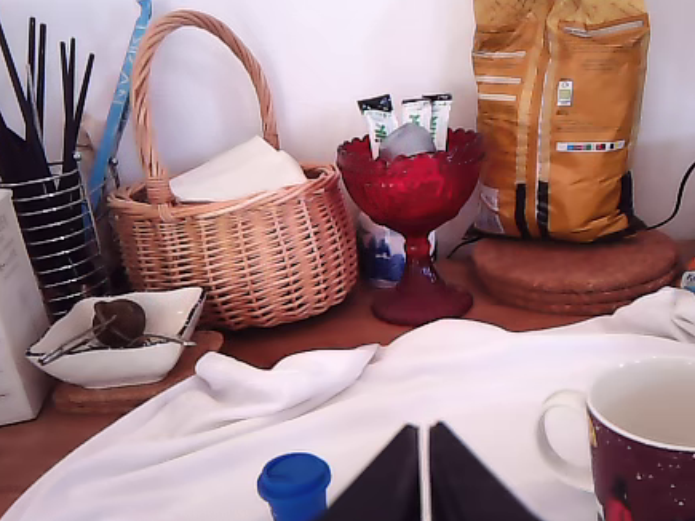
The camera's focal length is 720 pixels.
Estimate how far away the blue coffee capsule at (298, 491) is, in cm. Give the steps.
Actual size: about 3.4 cm
Endpoints: (268, 505), (331, 477)
Apparent size = sqrt((331 - 268)^2 + (505 - 477)^2) = 69 px
Depth = focal length * actual size / apparent size = 720 * 3.4 / 69 = 35.5 cm
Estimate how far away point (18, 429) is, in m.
0.539
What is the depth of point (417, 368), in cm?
52.9
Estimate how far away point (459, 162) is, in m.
0.624
